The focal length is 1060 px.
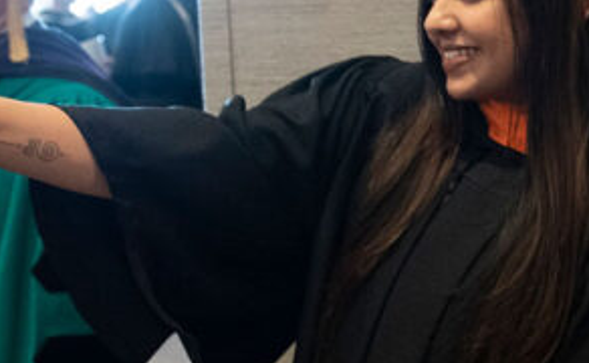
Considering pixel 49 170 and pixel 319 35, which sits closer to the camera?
pixel 49 170

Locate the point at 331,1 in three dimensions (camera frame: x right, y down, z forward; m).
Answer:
(0.08, -0.40, 2.35)

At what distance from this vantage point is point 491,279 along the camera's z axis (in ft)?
4.49

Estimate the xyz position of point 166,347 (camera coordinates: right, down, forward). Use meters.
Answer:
(-0.18, 0.23, 1.49)

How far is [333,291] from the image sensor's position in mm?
1528

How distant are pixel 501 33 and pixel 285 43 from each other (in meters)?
0.99

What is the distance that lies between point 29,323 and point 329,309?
501 mm

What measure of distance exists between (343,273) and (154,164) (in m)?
0.31

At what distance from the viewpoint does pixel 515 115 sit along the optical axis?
1475 mm

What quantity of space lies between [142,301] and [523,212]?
567mm

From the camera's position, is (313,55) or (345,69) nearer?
(345,69)

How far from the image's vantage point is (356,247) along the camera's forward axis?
5.01ft

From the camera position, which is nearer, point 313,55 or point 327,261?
point 327,261

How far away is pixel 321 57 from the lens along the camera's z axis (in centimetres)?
236

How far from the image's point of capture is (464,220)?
145 centimetres

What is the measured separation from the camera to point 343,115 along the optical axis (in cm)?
163

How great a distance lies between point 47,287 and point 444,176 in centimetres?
66

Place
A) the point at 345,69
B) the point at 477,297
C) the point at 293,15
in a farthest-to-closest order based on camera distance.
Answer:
1. the point at 293,15
2. the point at 345,69
3. the point at 477,297

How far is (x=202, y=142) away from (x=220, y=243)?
157 mm

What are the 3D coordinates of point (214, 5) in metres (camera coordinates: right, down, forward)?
(-0.18, -0.39, 2.33)

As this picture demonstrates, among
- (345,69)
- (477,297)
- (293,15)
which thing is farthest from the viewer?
(293,15)

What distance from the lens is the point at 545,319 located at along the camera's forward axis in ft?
4.27

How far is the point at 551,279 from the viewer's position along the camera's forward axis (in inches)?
51.6
